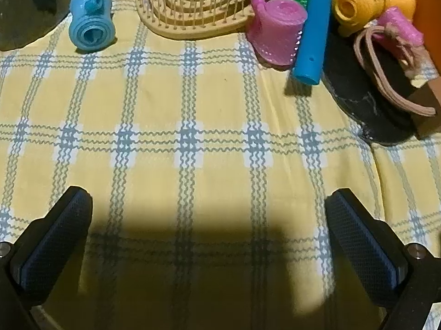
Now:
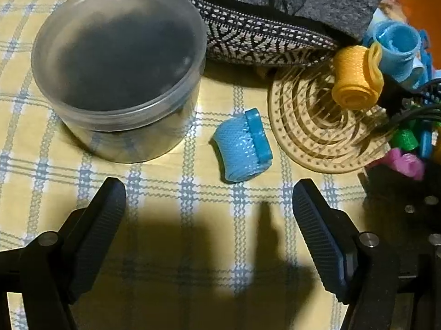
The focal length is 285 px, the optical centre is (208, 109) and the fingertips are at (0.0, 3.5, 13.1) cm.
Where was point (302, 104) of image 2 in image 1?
out of view
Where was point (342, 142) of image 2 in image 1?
[208, 7]
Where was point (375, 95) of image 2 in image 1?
out of view
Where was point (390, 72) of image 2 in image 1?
out of view
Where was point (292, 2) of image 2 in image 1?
out of view
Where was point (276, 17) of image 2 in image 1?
out of view
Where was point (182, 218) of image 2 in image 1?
[32, 81]
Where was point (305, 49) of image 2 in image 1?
out of view
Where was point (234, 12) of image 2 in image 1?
out of view
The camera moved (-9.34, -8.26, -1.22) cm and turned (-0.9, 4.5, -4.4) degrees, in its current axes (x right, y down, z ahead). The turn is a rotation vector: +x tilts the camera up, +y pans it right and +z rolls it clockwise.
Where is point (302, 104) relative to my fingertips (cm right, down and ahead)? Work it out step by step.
Match in image 1: out of view, so can't triangulate
Estimated depth ≈ 17.7 cm
Right of the camera ≈ 6.1 cm
Down from the camera ≈ -0.3 cm
From the fingertips = (right, down, depth) - fingertips = (6.1, -0.3, 17.7) - (0.0, 3.5, 13.1) = (6.1, -3.8, 4.6) cm
Between the fingers? no
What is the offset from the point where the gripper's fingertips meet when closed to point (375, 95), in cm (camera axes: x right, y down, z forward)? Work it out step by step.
Match in image 1: out of view, so can't triangulate
Estimated depth ≈ 13.9 cm
Right of the camera ≈ 9.2 cm
Down from the camera ≈ -0.8 cm
From the fingertips = (right, down, depth) - fingertips = (9.2, -0.8, 13.9) - (0.0, 3.5, 13.1) = (9.2, -4.3, 0.8) cm
Between the fingers? no
